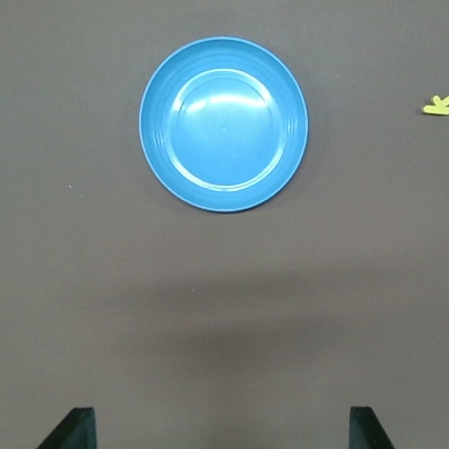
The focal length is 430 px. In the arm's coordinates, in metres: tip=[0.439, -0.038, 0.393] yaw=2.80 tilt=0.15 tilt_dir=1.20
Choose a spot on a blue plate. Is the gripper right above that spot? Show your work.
Blue plate: pixel (225, 125)
Going straight down, the gripper lands at: (244, 228)
Gap right in the image ≈ -0.022 m
Gap up in the image ≈ 0.127 m
Image right, in the arm's axes = (cos(yaw), sin(yaw)) = (cos(2.80), sin(2.80)) = (-0.942, 0.335)
Image up, in the arm's axes = (-sin(yaw), cos(yaw)) = (-0.335, -0.942)
Move = gap right · image right + gap up · image up = -0.022 · (-0.942, 0.335) + 0.127 · (-0.335, -0.942) = (-0.022, -0.127) m
New position = tip + move = (0.439, -0.038) + (-0.022, -0.127) = (0.417, -0.165) m
Distance to move = √((-0.022)² + (-0.127)²) = 0.129 m
Lined up (within 0.02 m)? 0.129 ≥ 0.02, so no
